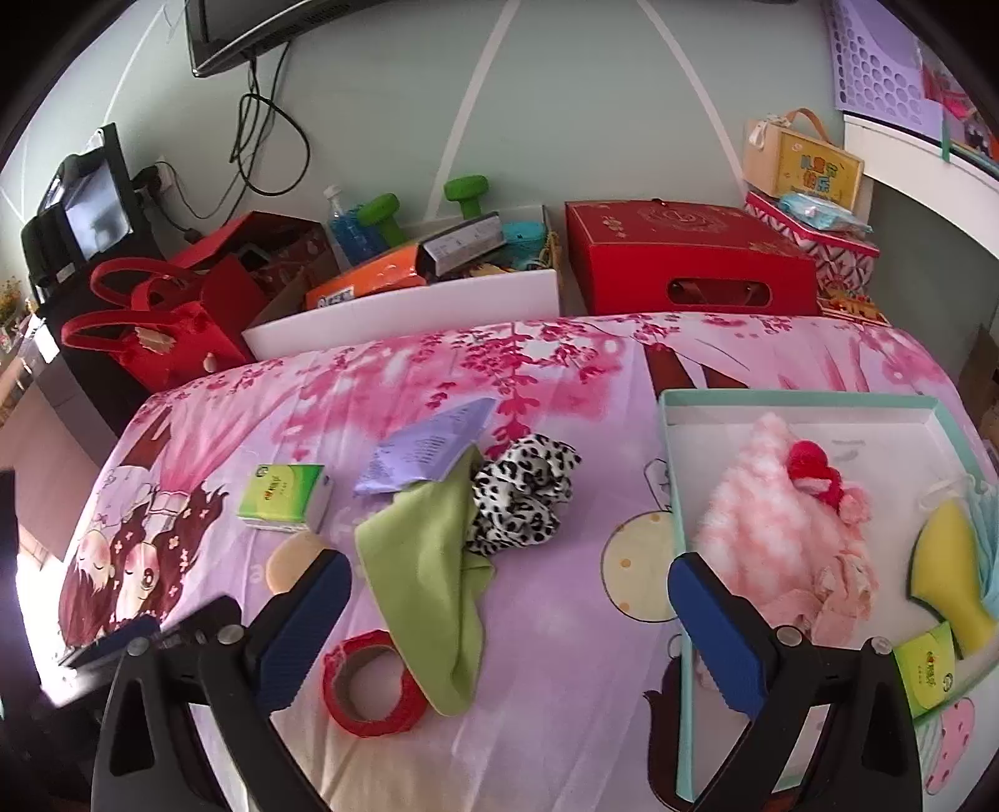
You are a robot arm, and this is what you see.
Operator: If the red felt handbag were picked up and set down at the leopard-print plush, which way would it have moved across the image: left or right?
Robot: right
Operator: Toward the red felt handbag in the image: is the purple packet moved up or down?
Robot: up
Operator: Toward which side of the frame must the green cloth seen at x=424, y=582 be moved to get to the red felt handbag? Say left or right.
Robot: left
